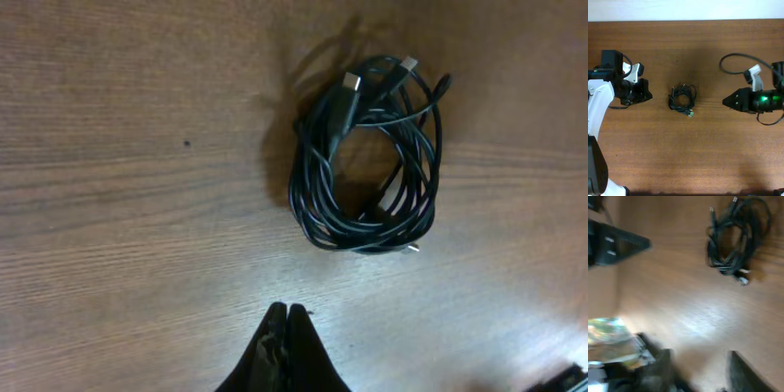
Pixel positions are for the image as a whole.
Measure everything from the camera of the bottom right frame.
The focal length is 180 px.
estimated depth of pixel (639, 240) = 31.2 cm
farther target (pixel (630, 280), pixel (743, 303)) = pixel (630, 280)
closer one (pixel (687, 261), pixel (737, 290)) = pixel (737, 290)
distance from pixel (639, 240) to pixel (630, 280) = 47.4 cm
